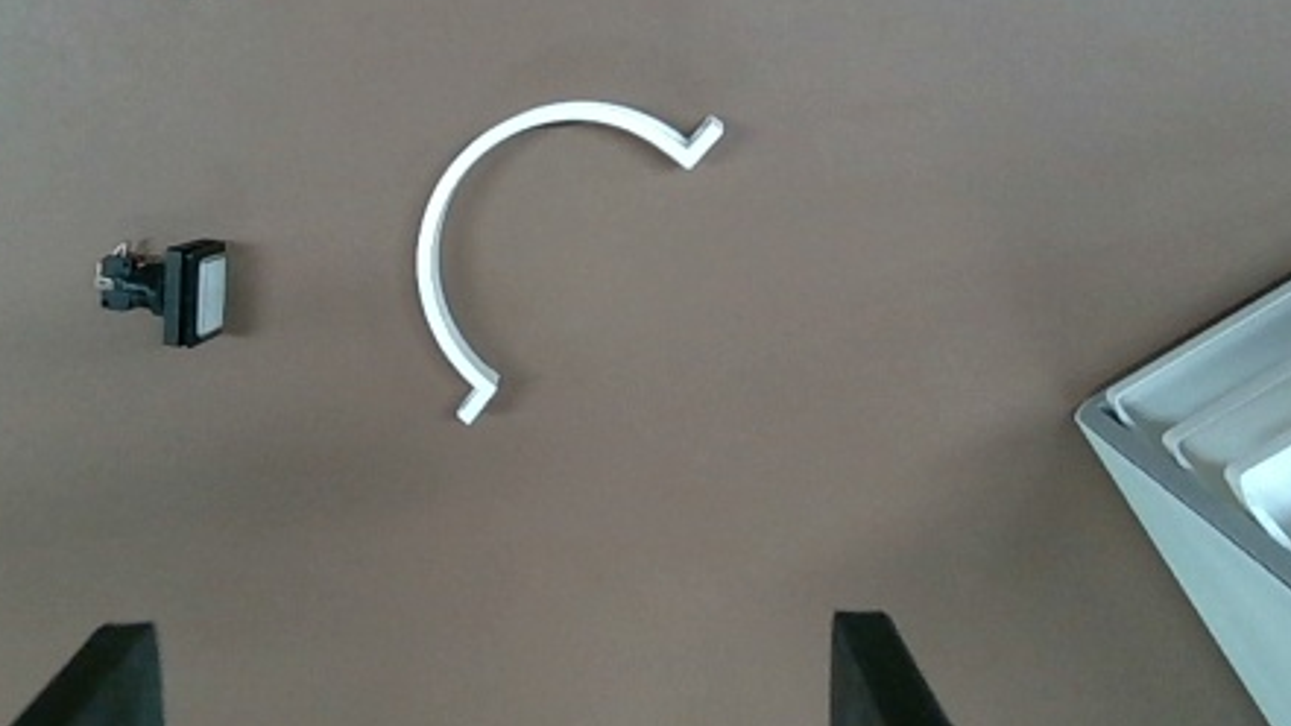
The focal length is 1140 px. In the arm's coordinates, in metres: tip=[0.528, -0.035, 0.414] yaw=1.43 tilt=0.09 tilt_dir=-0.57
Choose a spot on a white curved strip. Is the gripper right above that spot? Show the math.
White curved strip: pixel (569, 112)
Spot straight below the gripper: (583, 198)
Error right in the picture ≈ -0.005 m
Error up in the picture ≈ 0.044 m
Picture right, in the arm's axes = (cos(yaw), sin(yaw)) = (cos(1.43), sin(1.43)) = (0.140, 0.990)
Picture up, in the arm's axes = (-sin(yaw), cos(yaw)) = (-0.990, 0.140)
Move = error right * picture right + error up * picture up = -0.005 * (0.140, 0.990) + 0.044 * (-0.990, 0.140) = (-0.044, 0.001) m
Target = tip + move = (0.528, -0.035) + (-0.044, 0.001) = (0.484, -0.034) m
Length of the move = sqrt((-0.044)^2 + 0.001^2) = 0.044 m
Lined up (within 0.02 m)? 0.044 >= 0.02, so no
